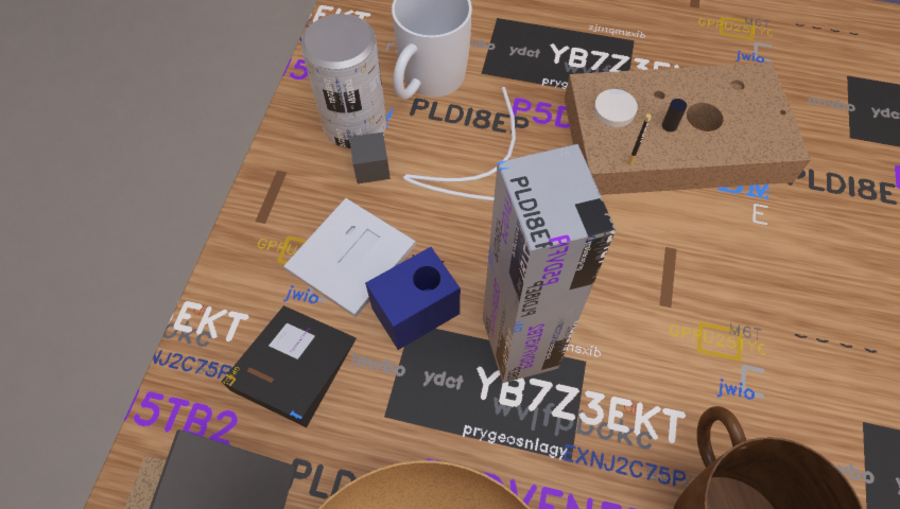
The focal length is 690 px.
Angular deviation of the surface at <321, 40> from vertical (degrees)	90°
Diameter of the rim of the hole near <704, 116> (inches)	1.4 inches
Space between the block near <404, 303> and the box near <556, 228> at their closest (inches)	0.8 inches
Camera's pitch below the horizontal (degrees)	62°
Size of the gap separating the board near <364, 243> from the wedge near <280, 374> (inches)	0.6 inches
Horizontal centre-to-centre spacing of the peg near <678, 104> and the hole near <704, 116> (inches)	1.5 inches
